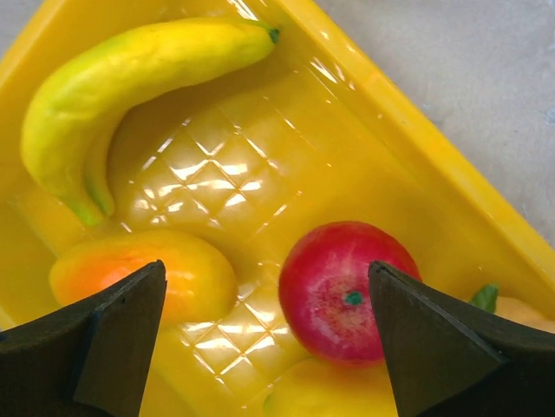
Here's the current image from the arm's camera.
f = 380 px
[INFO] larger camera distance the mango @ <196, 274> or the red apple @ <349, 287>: mango
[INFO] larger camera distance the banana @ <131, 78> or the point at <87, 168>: point at <87, 168>
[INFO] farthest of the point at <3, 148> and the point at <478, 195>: point at <3, 148>
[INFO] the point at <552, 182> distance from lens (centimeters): 21.6
